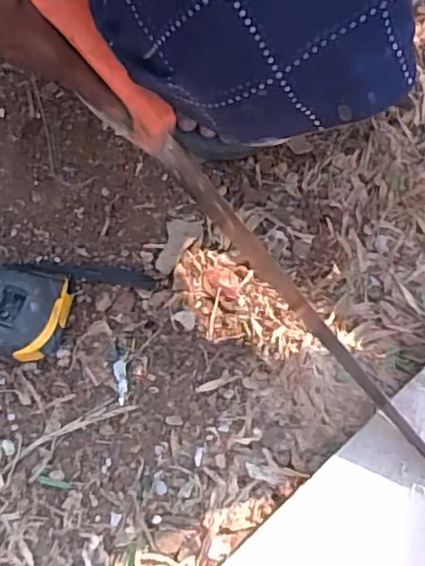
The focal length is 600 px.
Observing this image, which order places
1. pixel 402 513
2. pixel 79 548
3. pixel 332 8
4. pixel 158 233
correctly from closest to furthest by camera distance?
pixel 332 8 < pixel 402 513 < pixel 79 548 < pixel 158 233

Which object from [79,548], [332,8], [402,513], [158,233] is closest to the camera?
[332,8]

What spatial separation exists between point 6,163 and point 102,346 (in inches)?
7.87

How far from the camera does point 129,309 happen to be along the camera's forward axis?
52.0 centimetres

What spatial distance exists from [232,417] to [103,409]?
4.30 inches

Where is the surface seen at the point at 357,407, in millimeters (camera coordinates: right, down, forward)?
(124, 106, 522)

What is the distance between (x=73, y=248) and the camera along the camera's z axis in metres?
0.537

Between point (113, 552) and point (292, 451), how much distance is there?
16.4cm

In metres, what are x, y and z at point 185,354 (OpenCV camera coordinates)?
(-0.024, 0.062, 0.529)

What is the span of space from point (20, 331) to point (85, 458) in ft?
0.398

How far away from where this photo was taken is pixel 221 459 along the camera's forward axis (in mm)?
504

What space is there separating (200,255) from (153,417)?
147mm

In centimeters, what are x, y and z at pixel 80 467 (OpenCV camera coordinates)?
(-11.0, 15.2, 50.5)

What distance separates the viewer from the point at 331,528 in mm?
454

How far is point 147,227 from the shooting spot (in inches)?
21.41

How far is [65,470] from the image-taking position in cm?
50.3

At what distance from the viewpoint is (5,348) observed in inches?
18.71

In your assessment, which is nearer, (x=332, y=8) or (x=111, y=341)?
(x=332, y=8)

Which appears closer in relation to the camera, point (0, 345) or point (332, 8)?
point (332, 8)

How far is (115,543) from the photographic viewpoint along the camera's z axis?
49.0 centimetres

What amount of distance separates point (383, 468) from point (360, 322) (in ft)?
0.435

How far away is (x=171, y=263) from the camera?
53.3 centimetres

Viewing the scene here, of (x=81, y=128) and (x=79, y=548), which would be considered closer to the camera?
(x=79, y=548)
